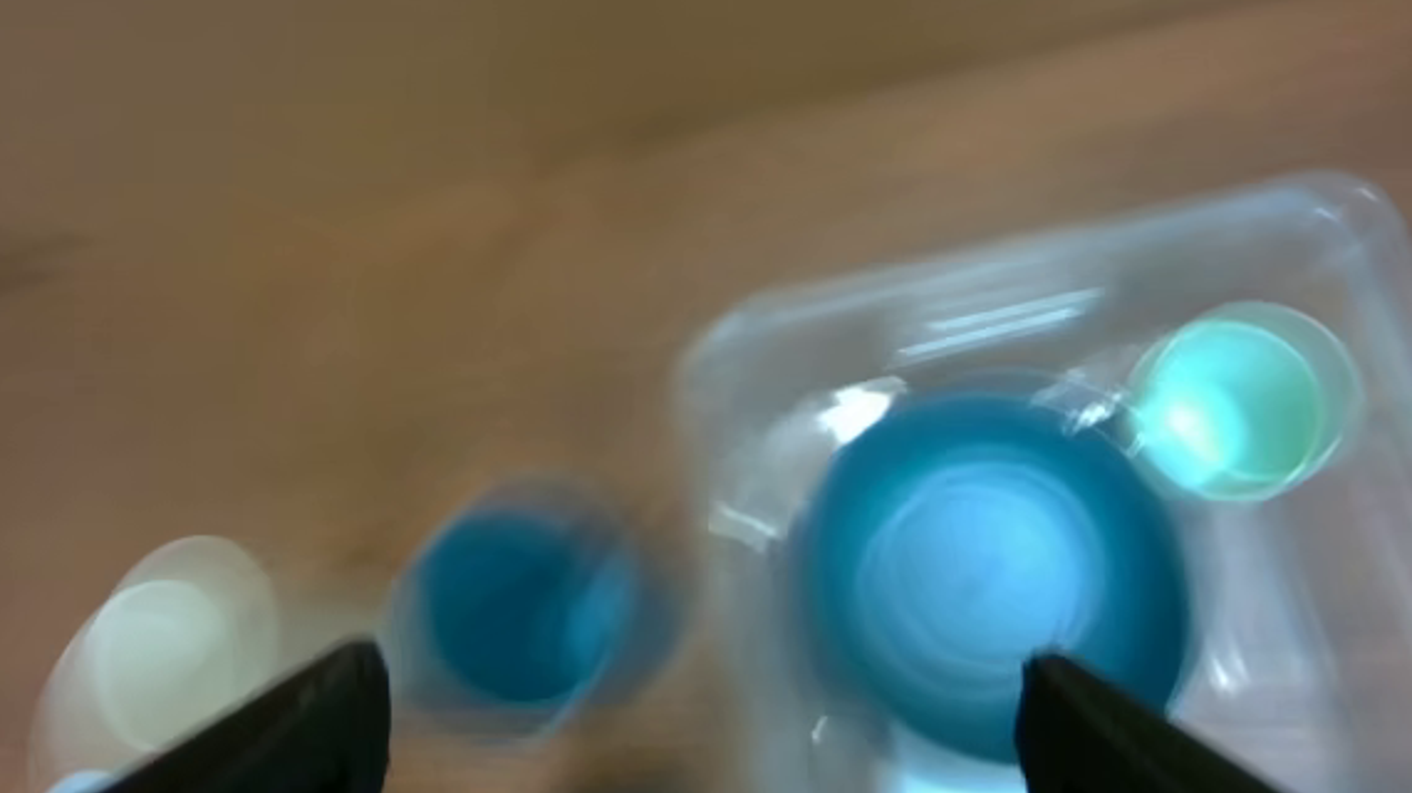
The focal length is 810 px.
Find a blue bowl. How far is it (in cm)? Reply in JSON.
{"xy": [992, 553], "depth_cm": 40.8}
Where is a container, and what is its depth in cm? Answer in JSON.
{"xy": [1343, 568], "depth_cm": 39.8}
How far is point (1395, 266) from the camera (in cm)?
42.8
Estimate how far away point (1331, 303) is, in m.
0.431
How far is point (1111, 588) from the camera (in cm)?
37.8
